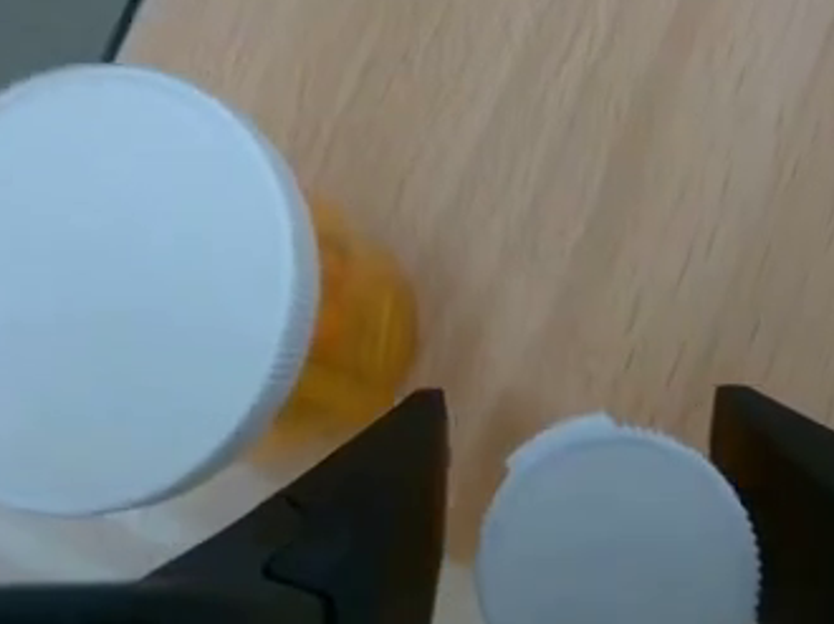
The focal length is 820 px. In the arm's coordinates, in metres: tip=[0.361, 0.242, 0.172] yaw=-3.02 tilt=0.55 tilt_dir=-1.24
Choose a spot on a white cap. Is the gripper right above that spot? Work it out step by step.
White cap: at (615, 564)
Where the gripper would land: (579, 426)
Error right in the image ≈ 0.004 m
Error up in the image ≈ -0.014 m
Image right, in the arm's axes = (cos(yaw), sin(yaw)) = (cos(-3.02), sin(-3.02)) = (-0.993, -0.121)
Image up, in the arm's axes = (-sin(yaw), cos(yaw)) = (0.121, -0.993)
Move = error right × image right + error up × image up = 0.004 × (-0.993, -0.121) + (-0.014) × (0.121, -0.993) = (-0.006, 0.013) m
Goal = tip + move = (0.361, 0.242) + (-0.006, 0.013) = (0.355, 0.255) m
Distance to move = √((-0.006)² + 0.013²) = 0.014 m
Lined up (within 0.02 m)? 0.014 < 0.02, so yes
